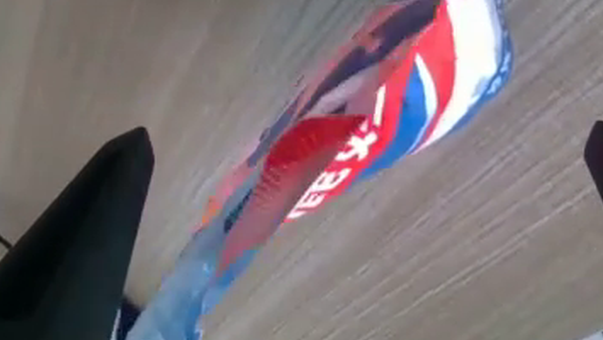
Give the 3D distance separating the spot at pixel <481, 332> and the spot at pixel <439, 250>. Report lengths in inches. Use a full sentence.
The vector from the spot at pixel <481, 332> to the spot at pixel <439, 250> has a length of 2.1 in.

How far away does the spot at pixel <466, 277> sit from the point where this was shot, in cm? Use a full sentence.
Looking through the camera, the spot at pixel <466, 277> is about 29.2 cm away.

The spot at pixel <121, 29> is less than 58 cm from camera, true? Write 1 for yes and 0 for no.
1

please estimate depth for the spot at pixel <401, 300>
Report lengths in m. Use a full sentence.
The spot at pixel <401, 300> appears at a camera distance of 0.322 m.

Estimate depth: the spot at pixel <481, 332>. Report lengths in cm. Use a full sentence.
The spot at pixel <481, 332> has a depth from the camera of 30.1 cm.

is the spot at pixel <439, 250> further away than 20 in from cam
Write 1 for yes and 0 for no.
0

